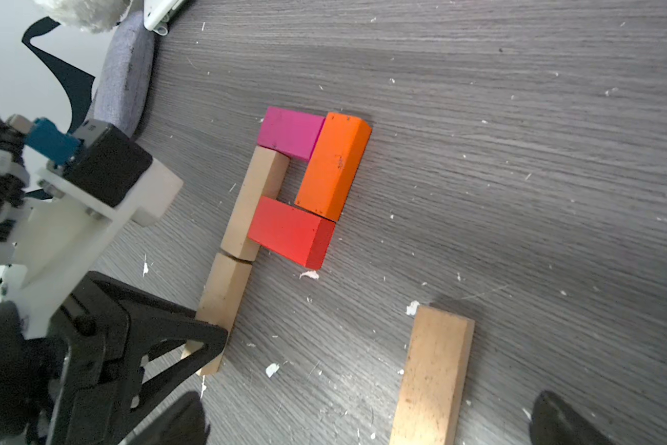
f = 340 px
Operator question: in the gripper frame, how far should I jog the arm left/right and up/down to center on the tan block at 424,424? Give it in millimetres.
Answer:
21mm right / 54mm down
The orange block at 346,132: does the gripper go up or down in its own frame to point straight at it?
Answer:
up
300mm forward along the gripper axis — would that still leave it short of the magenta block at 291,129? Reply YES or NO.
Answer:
NO
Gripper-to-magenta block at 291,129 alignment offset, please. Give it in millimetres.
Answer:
60mm left / 28mm up
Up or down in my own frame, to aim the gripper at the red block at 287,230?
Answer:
down
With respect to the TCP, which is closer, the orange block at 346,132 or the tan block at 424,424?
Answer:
the tan block
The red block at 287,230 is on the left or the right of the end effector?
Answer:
left
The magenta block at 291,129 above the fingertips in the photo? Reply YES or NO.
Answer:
YES
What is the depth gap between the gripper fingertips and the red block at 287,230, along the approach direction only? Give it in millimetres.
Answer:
approx. 127mm
